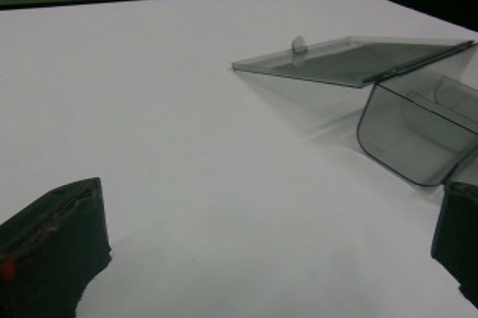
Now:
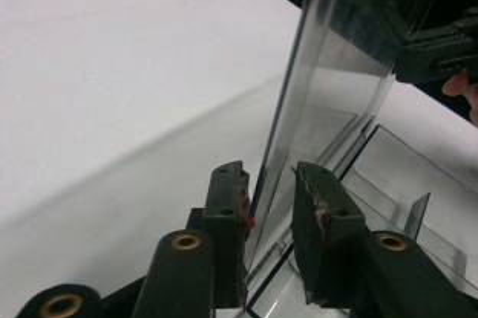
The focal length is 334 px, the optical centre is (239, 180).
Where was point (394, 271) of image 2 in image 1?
on the gripper
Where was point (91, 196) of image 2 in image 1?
[260, 81]
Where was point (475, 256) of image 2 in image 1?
out of view
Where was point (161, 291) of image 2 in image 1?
on the gripper
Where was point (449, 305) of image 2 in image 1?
on the gripper
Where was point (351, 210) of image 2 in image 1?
on the gripper
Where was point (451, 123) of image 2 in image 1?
out of view
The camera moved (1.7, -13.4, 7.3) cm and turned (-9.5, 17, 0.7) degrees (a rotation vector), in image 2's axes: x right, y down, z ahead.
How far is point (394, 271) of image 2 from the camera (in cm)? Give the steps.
Same point in image 1: it moves with the camera, so can't triangulate
Estimated depth ≈ 6.3 cm
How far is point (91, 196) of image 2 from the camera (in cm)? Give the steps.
Same point in image 1: (260, 81)
Lens distortion: small
Without the rotation = (260, 81) rotated by (9.5, -17, -0.7) degrees = (155, 13)
Disparity in y = 13 - 196 = -183 px
Pixels from centre = 13 - 180 = -167 px
Depth = (focal length × move down - pixels from centre × move ahead) / disparity = (334 × (-13.4) - (-167) × 7.3) / (-183) = (-4475.6 - (-1219.1)) / (-183) = -3256.5 / (-183) = 17.8 cm
